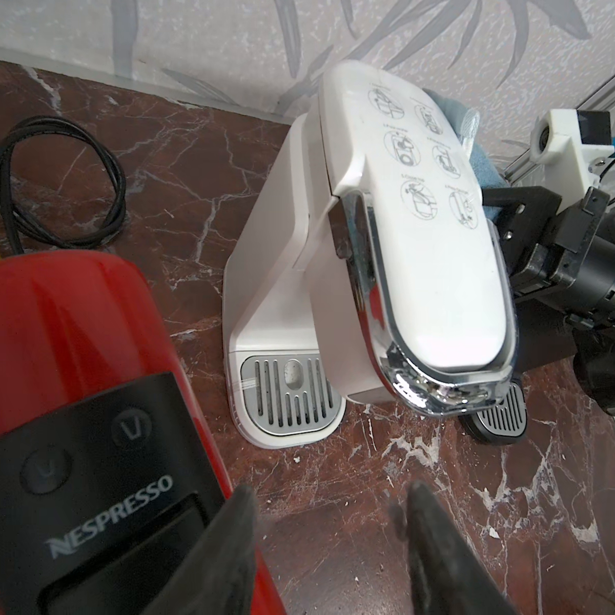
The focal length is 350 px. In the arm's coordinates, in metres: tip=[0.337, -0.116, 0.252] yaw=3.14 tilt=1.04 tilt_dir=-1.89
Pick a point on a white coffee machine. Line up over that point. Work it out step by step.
White coffee machine: at (366, 312)
Going straight down, the gripper lands at: (195, 504)
Error right in the picture: about 0.031 m
Error up in the picture: about 0.072 m
Picture right, in the arm's axes = (cos(yaw), sin(yaw)) = (cos(3.14), sin(3.14)) = (-1.000, 0.002)
Picture up, in the arm's axes = (-sin(yaw), cos(yaw)) = (-0.002, -1.000)
Move = error right * picture right + error up * picture up = 0.031 * (-1.000, 0.002) + 0.072 * (-0.002, -1.000) = (-0.031, -0.072) m
Goal = tip + move = (0.337, -0.116) + (-0.031, -0.072) = (0.306, -0.188) m
Length of the move = sqrt((-0.031)^2 + (-0.072)^2) = 0.078 m
Lined up already (within 0.02 m)? 0.078 >= 0.02, so no
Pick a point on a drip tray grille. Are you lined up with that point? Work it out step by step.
Drip tray grille: at (291, 395)
Going straight down, the gripper lands at: (195, 504)
Error right in the picture: about 0.070 m
Error up in the picture: about 0.085 m
Picture right, in the arm's axes = (cos(yaw), sin(yaw)) = (cos(3.14), sin(3.14)) = (-1.000, 0.002)
Picture up, in the arm's axes = (-sin(yaw), cos(yaw)) = (-0.002, -1.000)
Move = error right * picture right + error up * picture up = 0.070 * (-1.000, 0.002) + 0.085 * (-0.002, -1.000) = (-0.070, -0.085) m
Goal = tip + move = (0.337, -0.116) + (-0.070, -0.085) = (0.267, -0.201) m
Length of the move = sqrt((-0.070)^2 + (-0.085)^2) = 0.110 m
Lined up (within 0.02 m)? 0.110 >= 0.02, so no
